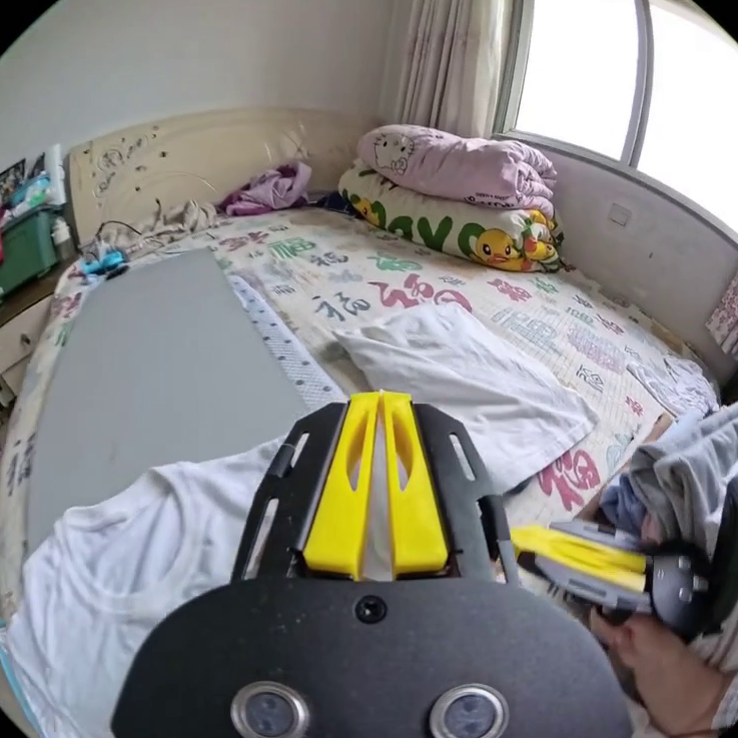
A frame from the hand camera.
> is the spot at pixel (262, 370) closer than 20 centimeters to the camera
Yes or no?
No
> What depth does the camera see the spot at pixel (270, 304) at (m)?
0.614 meters, roughly.
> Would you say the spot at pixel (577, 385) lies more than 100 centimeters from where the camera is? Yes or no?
No
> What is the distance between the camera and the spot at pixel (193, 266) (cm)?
Roughly 78.7 centimeters from the viewpoint.
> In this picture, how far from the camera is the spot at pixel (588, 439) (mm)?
Approximately 377 millimeters.
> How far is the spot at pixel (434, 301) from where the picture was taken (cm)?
67.2 centimeters, roughly.
